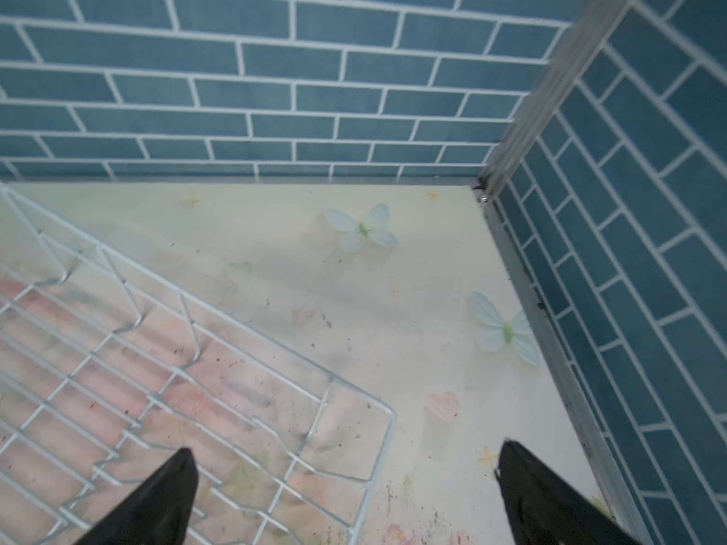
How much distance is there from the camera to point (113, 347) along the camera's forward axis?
0.319 meters

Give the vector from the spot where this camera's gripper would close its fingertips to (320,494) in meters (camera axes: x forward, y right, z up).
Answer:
(0.198, -0.036, -0.149)

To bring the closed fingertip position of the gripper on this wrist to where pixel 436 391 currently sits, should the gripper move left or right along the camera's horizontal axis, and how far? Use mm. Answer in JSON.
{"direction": "right", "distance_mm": 92}

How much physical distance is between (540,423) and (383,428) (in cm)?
19.0

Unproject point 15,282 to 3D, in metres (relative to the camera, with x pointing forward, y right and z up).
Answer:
(0.334, -0.409, -0.010)

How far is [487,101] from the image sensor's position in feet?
1.606

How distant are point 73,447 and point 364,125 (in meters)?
0.504

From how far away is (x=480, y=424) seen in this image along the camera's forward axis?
1.164ft

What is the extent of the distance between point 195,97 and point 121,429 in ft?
1.237

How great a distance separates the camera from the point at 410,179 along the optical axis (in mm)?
567

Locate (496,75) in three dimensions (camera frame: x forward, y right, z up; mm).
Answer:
(459, 186, 260)

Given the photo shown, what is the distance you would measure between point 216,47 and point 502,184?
1.634 ft

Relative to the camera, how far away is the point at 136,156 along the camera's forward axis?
0.445 m

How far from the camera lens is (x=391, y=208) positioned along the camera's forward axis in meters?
0.504

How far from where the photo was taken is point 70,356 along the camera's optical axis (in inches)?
12.02

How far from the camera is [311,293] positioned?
1.309 ft

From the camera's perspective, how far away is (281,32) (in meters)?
0.361

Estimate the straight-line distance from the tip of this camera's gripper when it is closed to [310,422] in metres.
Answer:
0.254

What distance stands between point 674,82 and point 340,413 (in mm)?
478

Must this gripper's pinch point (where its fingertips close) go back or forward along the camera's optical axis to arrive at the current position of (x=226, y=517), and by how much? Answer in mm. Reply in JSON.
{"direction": "forward", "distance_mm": 174}

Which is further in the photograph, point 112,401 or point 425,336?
point 425,336

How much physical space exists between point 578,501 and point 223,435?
0.317 metres

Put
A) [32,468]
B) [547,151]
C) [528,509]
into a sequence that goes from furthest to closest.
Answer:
[547,151], [32,468], [528,509]

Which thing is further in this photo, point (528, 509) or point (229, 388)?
point (229, 388)

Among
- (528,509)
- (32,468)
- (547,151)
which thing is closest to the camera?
(528,509)

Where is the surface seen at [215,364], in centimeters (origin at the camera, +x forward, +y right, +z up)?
(33.1, -16.7, -9.7)

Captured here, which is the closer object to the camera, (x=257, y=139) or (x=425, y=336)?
(x=425, y=336)
